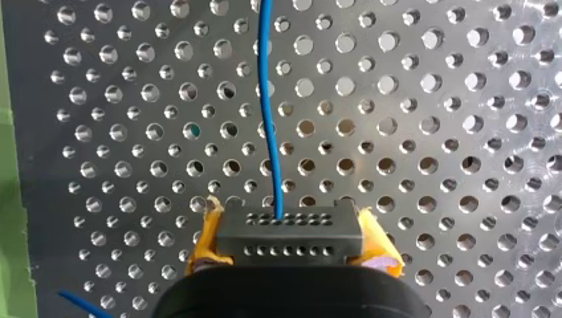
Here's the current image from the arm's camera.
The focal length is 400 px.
[request] Say whether the spot at pixel (434, 89) is located less than 300 mm from the camera that shot this. Return a boolean.
[reply] true
[request] Guess how far the spot at pixel (279, 122) is from the lens. Give it in millimeters.
[reply] Approximately 203 mm.
[request] What is the distance between the camera and the spot at pixel (51, 101)? Give it in millimeters.
[reply] Approximately 214 mm.
